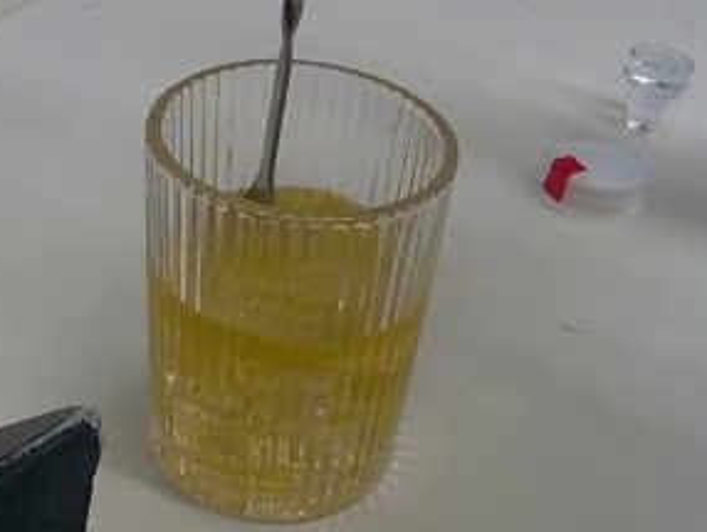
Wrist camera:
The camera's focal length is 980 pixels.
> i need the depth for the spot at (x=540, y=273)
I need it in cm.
34.1 cm.
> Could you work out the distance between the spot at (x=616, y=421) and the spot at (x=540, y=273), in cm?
7.1 cm.
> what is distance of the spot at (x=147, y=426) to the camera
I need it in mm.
265 mm.
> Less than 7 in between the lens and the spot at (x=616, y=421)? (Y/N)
N.
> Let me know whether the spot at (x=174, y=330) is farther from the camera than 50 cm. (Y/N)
N.
